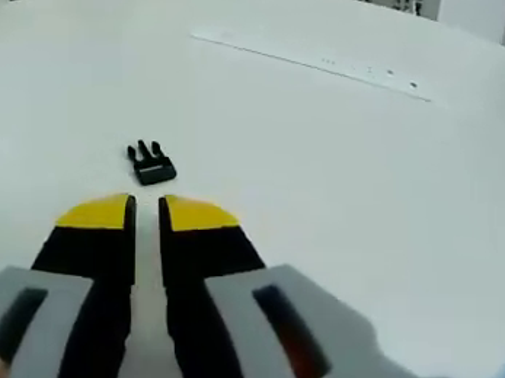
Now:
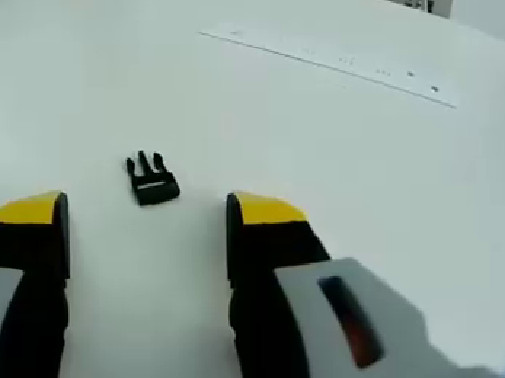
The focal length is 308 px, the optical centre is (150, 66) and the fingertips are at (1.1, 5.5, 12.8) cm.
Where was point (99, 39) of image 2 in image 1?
[97, 44]
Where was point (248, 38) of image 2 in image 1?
[237, 41]
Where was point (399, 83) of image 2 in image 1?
[381, 82]
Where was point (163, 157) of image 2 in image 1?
[160, 145]
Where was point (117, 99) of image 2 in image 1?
[116, 97]
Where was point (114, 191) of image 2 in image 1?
[117, 174]
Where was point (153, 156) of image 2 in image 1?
[151, 144]
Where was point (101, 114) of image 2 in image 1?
[102, 110]
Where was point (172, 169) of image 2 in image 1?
[168, 155]
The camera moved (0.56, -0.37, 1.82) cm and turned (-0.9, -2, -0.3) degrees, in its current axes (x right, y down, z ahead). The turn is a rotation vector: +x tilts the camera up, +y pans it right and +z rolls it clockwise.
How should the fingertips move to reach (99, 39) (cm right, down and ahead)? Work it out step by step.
Same point in image 1: (97, 44)
Lens distortion: small
Without the rotation = (97, 44) rotated by (0.9, 2, 0.3) degrees = (108, 39)
Disparity in x = 108 - 99 = 9 px, too small to triangulate
Depth by eye ~ 32.6 cm
Right of the camera = (x - centre x) * depth / focal length = (99 - 150) * 32.6 / 308 = -5.4 cm
Down from the camera = (y - centre y) * depth / focal length = (39 - 66) * 32.6 / 308 = -2.9 cm
From the fingertips = (right, down, depth) - fingertips = (-5.4, -2.9, 32.6) - (1.1, 5.5, 12.8) = (-6.5, -8.4, 19.8) cm
Would the fingertips close on that exact spot? no
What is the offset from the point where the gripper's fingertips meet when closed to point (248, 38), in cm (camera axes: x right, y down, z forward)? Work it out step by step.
Same point in image 1: (237, 41)
Lens distortion: small
Without the rotation = (237, 41) rotated by (0.9, 2, 0.3) degrees = (249, 36)
Disparity in y = 36 - 38 = -2 px, too small to triangulate
Depth by eye ~ 32.3 cm
Right of the camera ~ 10.6 cm
Down from the camera ~ -3.0 cm
From the fingertips = (right, down, depth) - fingertips = (10.6, -3.0, 32.3) - (1.1, 5.5, 12.8) = (9.5, -8.5, 19.5) cm
Would the fingertips close on that exact spot? no
